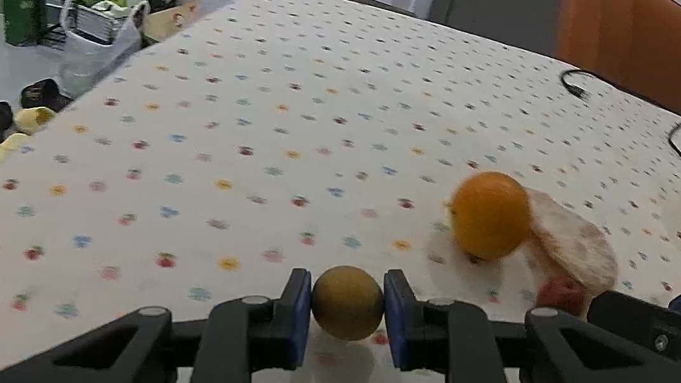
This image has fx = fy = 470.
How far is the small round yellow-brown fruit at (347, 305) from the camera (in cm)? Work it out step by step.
True size ~ 2.3 cm
Edge pixels: (347, 265), (347, 340)
Apparent size = 340 - 265 = 75 px
Depth = focal length * true size / apparent size = 470 * 2.3 / 75 = 14.4 cm
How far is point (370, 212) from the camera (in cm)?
24.0
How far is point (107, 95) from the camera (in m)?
0.263
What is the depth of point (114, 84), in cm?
27.5
